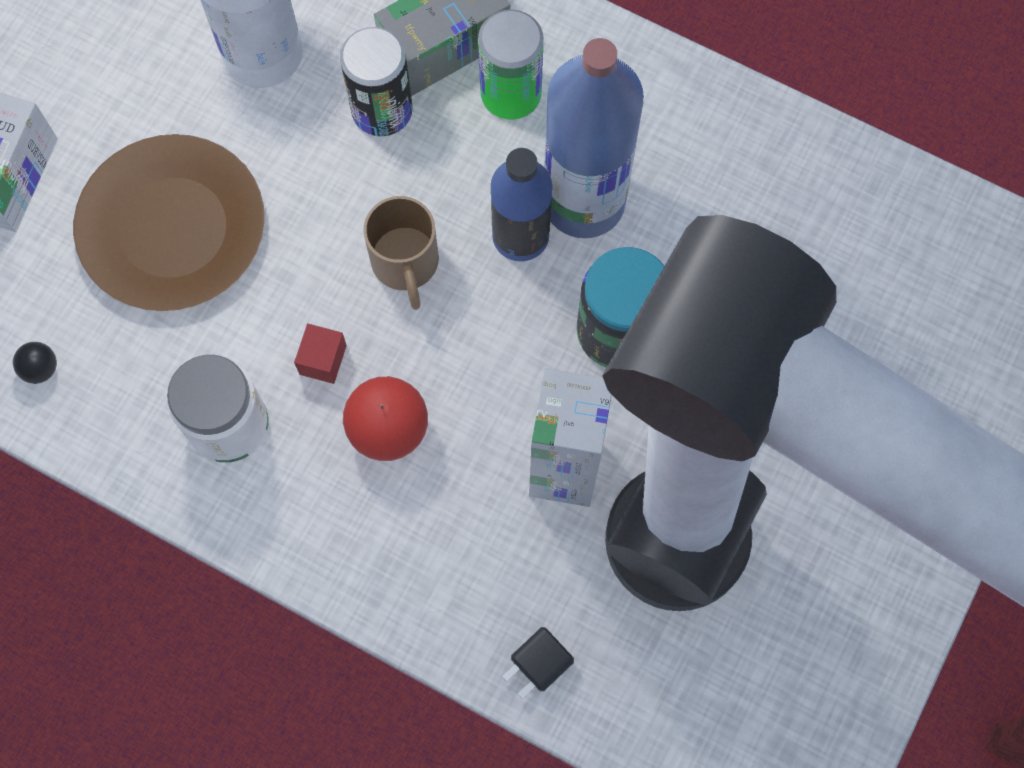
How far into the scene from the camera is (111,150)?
164.5 cm

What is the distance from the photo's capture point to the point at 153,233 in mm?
1613

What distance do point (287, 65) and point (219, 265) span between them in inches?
9.13

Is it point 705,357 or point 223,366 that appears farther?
point 223,366

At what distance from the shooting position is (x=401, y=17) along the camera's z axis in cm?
160.7

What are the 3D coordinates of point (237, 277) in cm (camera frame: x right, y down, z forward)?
(-28.1, -10.9, 158.1)

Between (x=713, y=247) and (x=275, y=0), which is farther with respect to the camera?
(x=275, y=0)

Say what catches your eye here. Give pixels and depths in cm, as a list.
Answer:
- mug [399, 240]: 161.1 cm
- bottle [521, 206]: 148.3 cm

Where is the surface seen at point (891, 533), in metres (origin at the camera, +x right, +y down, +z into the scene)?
(0.375, 0.148, 1.524)

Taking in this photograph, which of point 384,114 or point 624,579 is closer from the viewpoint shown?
point 624,579

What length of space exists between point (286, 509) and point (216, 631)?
0.872m

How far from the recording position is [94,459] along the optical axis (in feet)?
5.073

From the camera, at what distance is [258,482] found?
153.9cm

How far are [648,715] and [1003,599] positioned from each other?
3.520 ft

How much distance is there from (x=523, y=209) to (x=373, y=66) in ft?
0.712

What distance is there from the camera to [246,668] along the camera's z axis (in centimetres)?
232.0

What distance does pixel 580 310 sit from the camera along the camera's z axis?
150.5cm

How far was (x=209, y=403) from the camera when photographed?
1445mm
